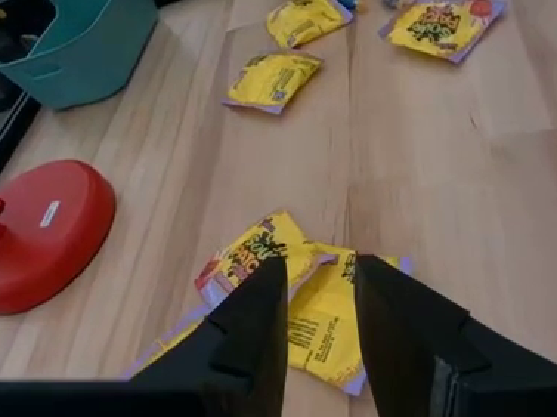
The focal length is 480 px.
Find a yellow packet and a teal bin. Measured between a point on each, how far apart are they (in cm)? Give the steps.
Yellow packet: pixel (312, 15), depth: about 47.5 cm
Teal bin: pixel (76, 68), depth: about 50.4 cm
Difference across the image: about 25.1 cm
Depth difference = 50.4 - 47.5 = 2.9 cm
Straight-line distance = sqrt(difference across the image^2 + depth difference^2) = sqrt(25.1^2 + 2.9^2) = 25.3 cm
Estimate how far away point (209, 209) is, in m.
0.367
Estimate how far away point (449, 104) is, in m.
0.346
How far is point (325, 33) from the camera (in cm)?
46.1
